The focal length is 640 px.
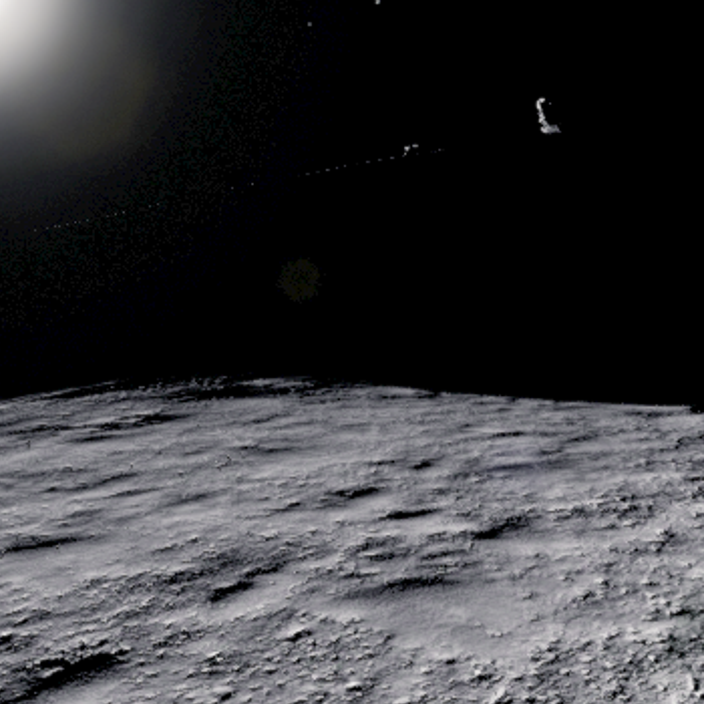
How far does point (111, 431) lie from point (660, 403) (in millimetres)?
11017

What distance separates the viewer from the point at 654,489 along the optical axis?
7.32 metres

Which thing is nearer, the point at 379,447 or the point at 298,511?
the point at 298,511

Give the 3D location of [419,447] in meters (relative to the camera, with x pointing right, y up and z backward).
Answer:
(1.12, -1.61, -10.35)

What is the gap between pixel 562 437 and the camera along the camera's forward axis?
33.9 feet

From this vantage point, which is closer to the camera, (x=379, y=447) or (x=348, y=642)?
(x=348, y=642)

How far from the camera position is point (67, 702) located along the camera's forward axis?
4121 mm

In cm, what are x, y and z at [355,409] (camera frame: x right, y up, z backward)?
(11, -131, -1383)

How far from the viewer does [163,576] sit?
6014 millimetres

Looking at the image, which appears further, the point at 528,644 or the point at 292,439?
the point at 292,439

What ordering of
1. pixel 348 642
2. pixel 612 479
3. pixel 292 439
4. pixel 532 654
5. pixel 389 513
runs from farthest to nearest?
pixel 292 439
pixel 612 479
pixel 389 513
pixel 348 642
pixel 532 654

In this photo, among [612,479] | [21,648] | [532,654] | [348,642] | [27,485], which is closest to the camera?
[532,654]

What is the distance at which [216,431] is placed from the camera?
12591 millimetres

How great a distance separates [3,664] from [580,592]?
4269 millimetres

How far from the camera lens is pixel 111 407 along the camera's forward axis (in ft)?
53.3

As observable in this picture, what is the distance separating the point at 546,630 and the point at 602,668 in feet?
1.84

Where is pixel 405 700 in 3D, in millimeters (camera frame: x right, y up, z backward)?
(325, -2075, -3739)

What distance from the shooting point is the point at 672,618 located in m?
4.34

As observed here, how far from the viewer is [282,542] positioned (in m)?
6.65

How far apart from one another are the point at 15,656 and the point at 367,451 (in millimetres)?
6206

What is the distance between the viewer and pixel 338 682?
4.00 m

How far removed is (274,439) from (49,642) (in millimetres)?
6770

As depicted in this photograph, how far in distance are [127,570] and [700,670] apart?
4.93 metres
